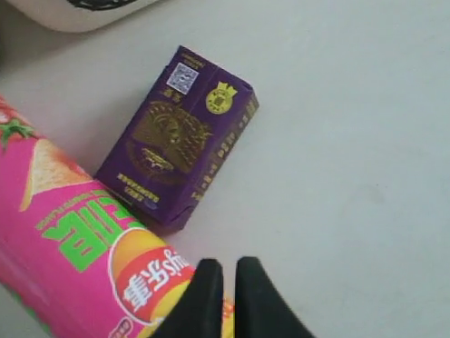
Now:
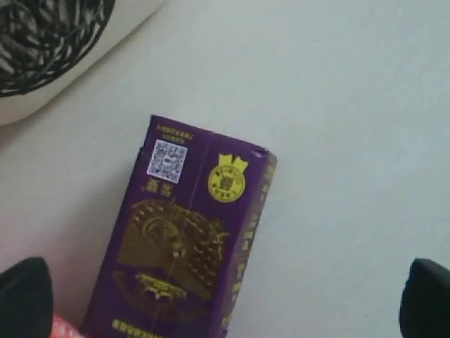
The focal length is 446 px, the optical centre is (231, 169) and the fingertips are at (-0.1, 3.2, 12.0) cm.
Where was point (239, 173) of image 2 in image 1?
[229, 96]
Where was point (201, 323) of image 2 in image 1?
[178, 188]
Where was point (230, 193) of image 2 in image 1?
[220, 108]
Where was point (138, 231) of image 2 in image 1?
[151, 120]
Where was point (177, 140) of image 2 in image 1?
[193, 66]
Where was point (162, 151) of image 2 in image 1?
[181, 71]
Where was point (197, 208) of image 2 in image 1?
[195, 114]
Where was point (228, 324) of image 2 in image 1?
[197, 202]
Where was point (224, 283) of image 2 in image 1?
[200, 167]
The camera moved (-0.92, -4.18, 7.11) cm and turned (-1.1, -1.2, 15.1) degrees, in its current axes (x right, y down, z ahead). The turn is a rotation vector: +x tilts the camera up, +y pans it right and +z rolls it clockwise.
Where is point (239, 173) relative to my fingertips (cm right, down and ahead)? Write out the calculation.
In image 1: (229, 96)
Lens distortion: small
With the camera's turn undone = (229, 96) rotated by (1.1, 1.2, -15.1) degrees = (218, 89)
Shift in y = 89 − 173 = -84 px
Pixels from centre = 89 − 169 = -80 px
Depth = (focal length × move down − pixels from centre × move ahead) / shift = (446 × (-4.18) − (-80) × 7.11) / (-84) = (-1864.28 − (-568.8)) / (-84) = -1295.48 / (-84) = 15.4 cm
Right of the camera = (x − centre x) × depth / focal length = (239 − 231) × 15.4 / 446 = 0.3 cm
Down from the camera = (y − centre y) × depth / focal length = (173 − 169) × 15.4 / 446 = 0.1 cm
From the fingertips = (right, down, depth) − fingertips = (0.3, 0.1, 15.4) − (-0.1, 3.2, 12.0) = (0.4, -3.1, 3.4) cm
Between the fingers? no
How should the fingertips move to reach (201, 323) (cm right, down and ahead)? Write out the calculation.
In image 1: (178, 188)
Lens distortion: small
With the camera's turn undone = (178, 188) rotated by (1.1, 1.2, -15.1) degrees = (193, 191)
Shift in y = 191 − 323 = -132 px
Pixels from centre = 191 − 169 = 22 px
Depth = (focal length × move down − pixels from centre × move ahead) / shift = (446 × (-4.18) − 22 × 7.11) / (-132) = (-1864.28 − 156.42) / (-132) = -2020.7 / (-132) = 15.3 cm
Right of the camera = (x − centre x) × depth / focal length = (201 − 231) × 15.3 / 446 = -1.0 cm
Down from the camera = (y − centre y) × depth / focal length = (323 − 169) × 15.3 / 446 = 5.3 cm
From the fingertips = (right, down, depth) − fingertips = (-1.0, 5.3, 15.3) − (-0.1, 3.2, 12.0) = (-0.9, 2.1, 3.3) cm
Between the fingers? no
